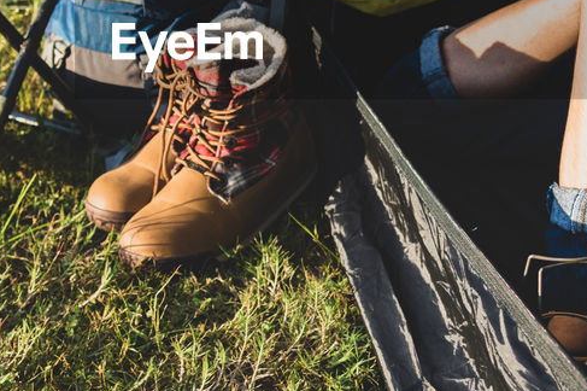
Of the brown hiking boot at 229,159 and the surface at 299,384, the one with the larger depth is the brown hiking boot at 229,159.
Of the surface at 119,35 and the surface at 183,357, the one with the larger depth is the surface at 119,35.
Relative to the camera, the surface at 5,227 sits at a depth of 1.38 m.
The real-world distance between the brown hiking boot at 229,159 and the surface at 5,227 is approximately 0.29 m.
